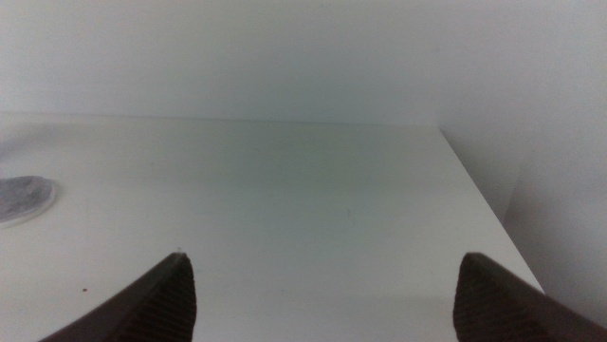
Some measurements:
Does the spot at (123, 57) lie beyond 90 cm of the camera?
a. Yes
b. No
b.

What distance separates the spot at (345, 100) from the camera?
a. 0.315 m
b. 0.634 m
b.

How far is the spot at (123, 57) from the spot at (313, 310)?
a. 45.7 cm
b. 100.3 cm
a.

